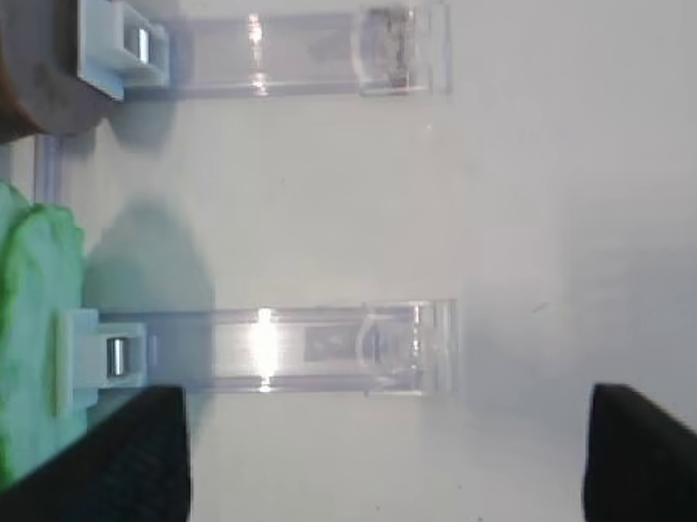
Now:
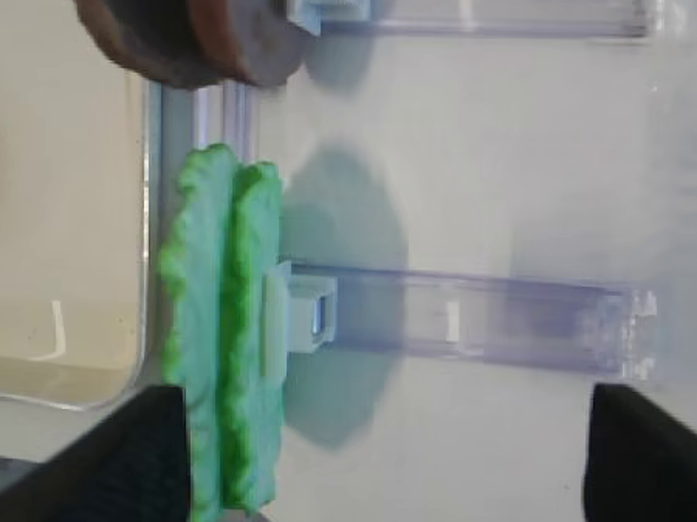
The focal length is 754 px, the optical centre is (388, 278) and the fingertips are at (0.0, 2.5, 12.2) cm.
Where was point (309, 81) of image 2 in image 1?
[117, 143]
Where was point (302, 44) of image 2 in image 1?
[102, 104]
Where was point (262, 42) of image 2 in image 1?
[46, 92]
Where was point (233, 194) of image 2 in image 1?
[11, 224]
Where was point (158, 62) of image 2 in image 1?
out of view
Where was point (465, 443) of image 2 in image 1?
[278, 476]
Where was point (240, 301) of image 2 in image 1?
[1, 312]
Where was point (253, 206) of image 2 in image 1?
[32, 237]
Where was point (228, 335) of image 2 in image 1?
out of view
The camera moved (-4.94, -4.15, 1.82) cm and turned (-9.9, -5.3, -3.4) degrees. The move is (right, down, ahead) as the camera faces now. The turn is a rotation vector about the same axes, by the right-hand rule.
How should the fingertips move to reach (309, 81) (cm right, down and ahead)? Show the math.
Same point in image 1: (117, 143)
Lens distortion: small
With the camera's turn undone = (117, 143) rotated by (9.9, 5.3, 3.4) degrees = (195, -6)
Shift in x = 195 - 309 = -114 px
Pixels from centre = 195 - 388 = -193 px
Depth = (focal length * move right - pixels from centre * move ahead) / shift = (754 * (-4.94) - (-193) * 1.82) / (-114) = (-3724.76 - (-351.26)) / (-114) = -3373.5 / (-114) = 29.6 cm
Right of the camera = (x - centre x) * depth / focal length = (309 - 388) * 29.6 / 754 = -3.1 cm
Down from the camera = (y - centre y) * depth / focal length = (81 - 278) * 29.6 / 754 = -7.7 cm
From the fingertips = (right, down, depth) - fingertips = (-3.1, -7.7, 29.6) - (0.0, 2.5, 12.2) = (-3.1, -10.2, 17.4) cm
If I closed now, would that point be between the fingertips? no
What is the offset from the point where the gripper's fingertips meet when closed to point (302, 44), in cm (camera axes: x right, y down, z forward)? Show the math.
Same point in image 1: (102, 104)
Lens distortion: small
With the camera's turn undone = (102, 104) rotated by (9.9, 5.3, 3.4) degrees = (180, -48)
Shift in x = 180 - 302 = -122 px
Pixels from centre = 180 - 388 = -208 px
Depth = (focal length * move right - pixels from centre * move ahead) / shift = (754 * (-4.94) - (-208) * 1.82) / (-122) = (-3724.76 - (-378.56)) / (-122) = -3346.2 / (-122) = 27.4 cm
Right of the camera = (x - centre x) * depth / focal length = (302 - 388) * 27.4 / 754 = -3.1 cm
Down from the camera = (y - centre y) * depth / focal length = (44 - 278) * 27.4 / 754 = -8.5 cm
From the fingertips = (right, down, depth) - fingertips = (-3.1, -8.5, 27.4) - (0.0, 2.5, 12.2) = (-3.1, -11.0, 15.2) cm
If I closed now, would that point be between the fingertips? no
